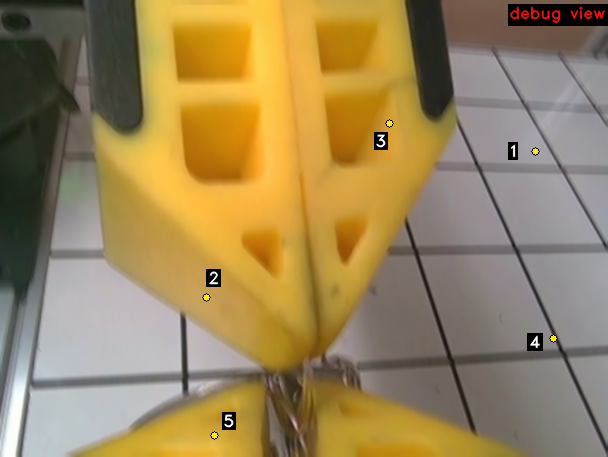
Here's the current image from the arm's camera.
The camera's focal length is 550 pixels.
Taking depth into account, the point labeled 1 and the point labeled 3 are 577 mm apart.
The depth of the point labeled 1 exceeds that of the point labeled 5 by 526 mm.
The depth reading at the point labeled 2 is 75 mm.
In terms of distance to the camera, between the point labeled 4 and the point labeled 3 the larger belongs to the point labeled 4.
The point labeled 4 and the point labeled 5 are 445 mm apart.
